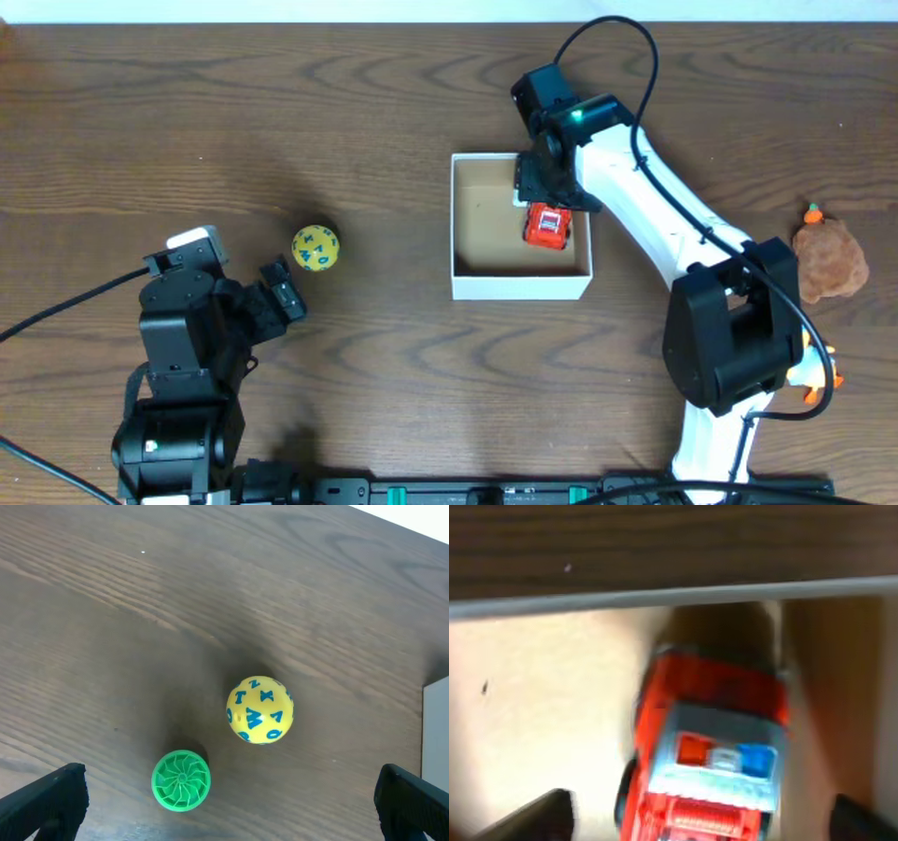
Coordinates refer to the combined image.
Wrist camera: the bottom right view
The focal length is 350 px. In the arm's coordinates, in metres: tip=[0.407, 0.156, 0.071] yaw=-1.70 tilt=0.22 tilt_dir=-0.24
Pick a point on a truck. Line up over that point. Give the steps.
Truck: at (716, 754)
Spot straight below the gripper: (695, 802)
Error right in the picture: about 0.006 m
Error up in the picture: about 0.015 m
Picture right, in the arm's axes = (cos(yaw), sin(yaw)) = (cos(-1.70), sin(-1.70)) = (-0.129, -0.992)
Picture up, in the arm's axes = (-sin(yaw), cos(yaw)) = (0.992, -0.129)
Move = error right * picture right + error up * picture up = 0.006 * (-0.129, -0.992) + 0.015 * (0.992, -0.129) = (0.014, -0.008) m
Goal = tip + move = (0.407, 0.156) + (0.014, -0.008) = (0.421, 0.148) m
Distance to move = sqrt(0.014^2 + (-0.008)^2) = 0.016 m
Lined up before moving (within 0.02 m)? 0.016 < 0.02, so yes
